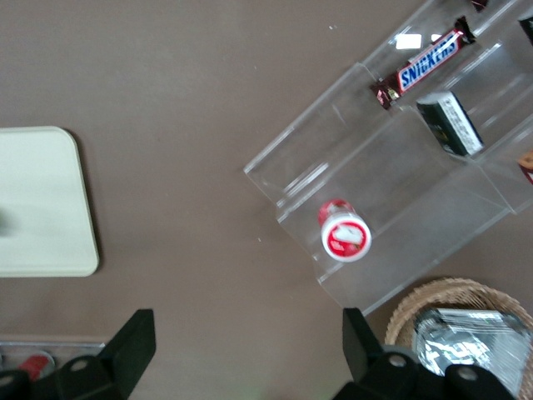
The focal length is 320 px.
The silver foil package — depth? 50 centimeters.
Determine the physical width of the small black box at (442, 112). 4 centimeters.
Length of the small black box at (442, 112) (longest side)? 8 centimeters.
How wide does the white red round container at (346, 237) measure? 5 centimeters.
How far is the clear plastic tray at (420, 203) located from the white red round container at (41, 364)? 75 centimeters.
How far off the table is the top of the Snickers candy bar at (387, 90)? 5 centimeters.
